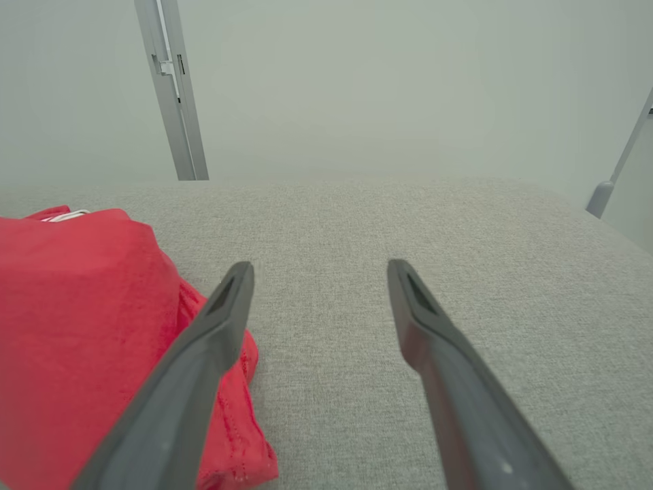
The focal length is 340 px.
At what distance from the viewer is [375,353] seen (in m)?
0.22

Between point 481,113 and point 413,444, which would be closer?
point 413,444

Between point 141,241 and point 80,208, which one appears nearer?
point 141,241

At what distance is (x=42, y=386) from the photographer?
147 millimetres

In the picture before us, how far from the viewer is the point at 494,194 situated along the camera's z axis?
0.43 metres

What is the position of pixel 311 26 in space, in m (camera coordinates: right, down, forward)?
(-0.027, -0.405, 0.615)

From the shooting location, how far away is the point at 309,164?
763 mm

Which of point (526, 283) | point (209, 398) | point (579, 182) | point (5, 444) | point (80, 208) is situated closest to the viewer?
point (209, 398)

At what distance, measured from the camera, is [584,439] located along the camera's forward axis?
184 millimetres

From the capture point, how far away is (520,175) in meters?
0.80

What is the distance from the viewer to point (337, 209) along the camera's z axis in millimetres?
378

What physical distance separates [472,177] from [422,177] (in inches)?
2.76

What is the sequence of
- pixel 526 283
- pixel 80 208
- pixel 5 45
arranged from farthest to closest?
pixel 5 45 → pixel 80 208 → pixel 526 283

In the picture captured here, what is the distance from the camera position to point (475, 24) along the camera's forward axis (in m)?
0.63

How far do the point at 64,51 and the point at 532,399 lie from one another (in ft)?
2.92

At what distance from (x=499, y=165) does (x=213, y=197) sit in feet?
2.18

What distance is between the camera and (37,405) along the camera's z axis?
0.471 ft

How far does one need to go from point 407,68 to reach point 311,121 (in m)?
0.21

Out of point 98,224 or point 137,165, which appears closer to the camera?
point 98,224

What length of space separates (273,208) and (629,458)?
33.4 cm

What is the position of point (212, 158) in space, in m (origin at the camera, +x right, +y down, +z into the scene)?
(-0.258, -0.197, 0.747)

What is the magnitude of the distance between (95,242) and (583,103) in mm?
900

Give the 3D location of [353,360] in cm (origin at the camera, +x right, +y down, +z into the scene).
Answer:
(1.7, 7.4, 21.6)
